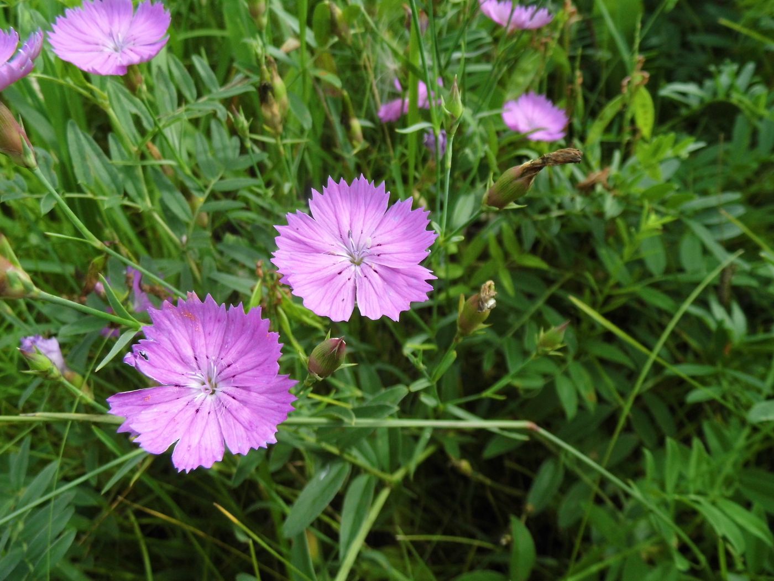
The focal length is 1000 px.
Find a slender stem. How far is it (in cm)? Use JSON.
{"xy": [294, 423], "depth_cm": 20.6}
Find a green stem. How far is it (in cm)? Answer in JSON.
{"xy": [623, 488], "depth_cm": 22.7}
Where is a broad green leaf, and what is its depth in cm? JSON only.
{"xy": [355, 509], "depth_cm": 22.8}
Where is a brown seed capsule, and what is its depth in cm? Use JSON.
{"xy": [526, 176], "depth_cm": 19.6}
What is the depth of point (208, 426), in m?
0.189
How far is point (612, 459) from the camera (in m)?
0.264
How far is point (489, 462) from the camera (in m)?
0.283
